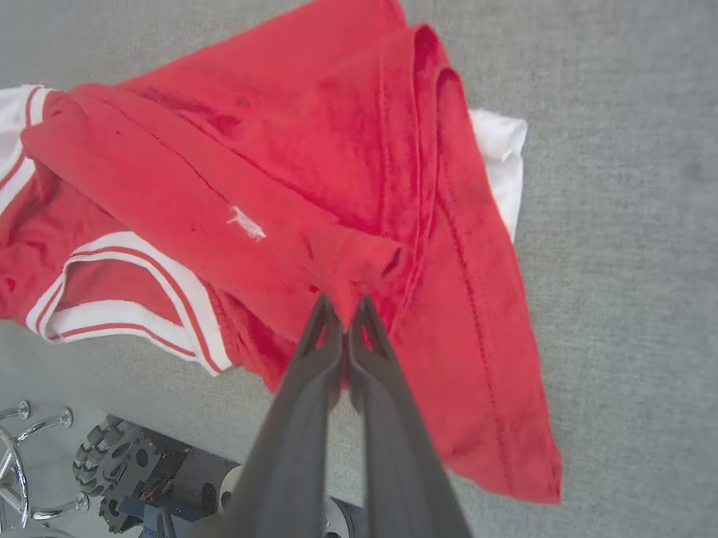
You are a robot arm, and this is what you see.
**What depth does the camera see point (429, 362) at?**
about 146 mm

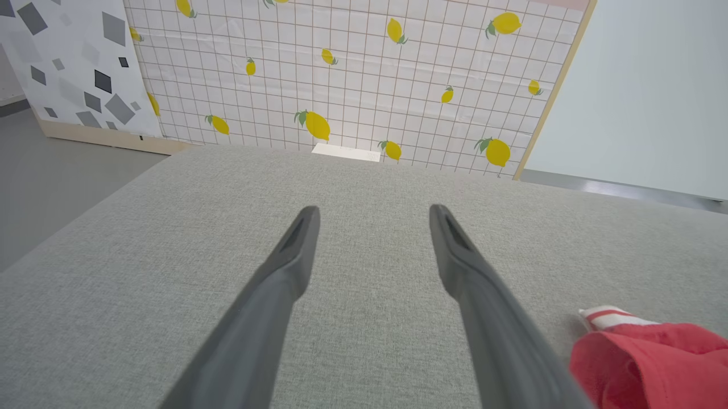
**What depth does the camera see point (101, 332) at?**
about 174 mm

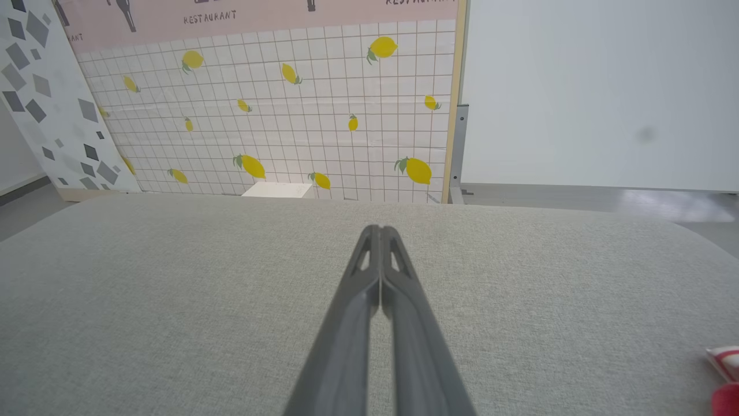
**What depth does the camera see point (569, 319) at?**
about 243 mm

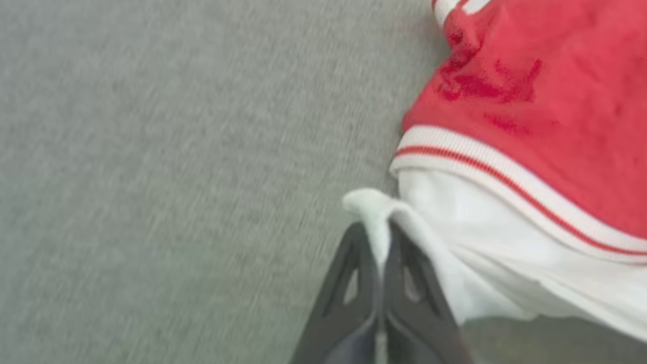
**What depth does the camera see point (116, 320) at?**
about 136 mm

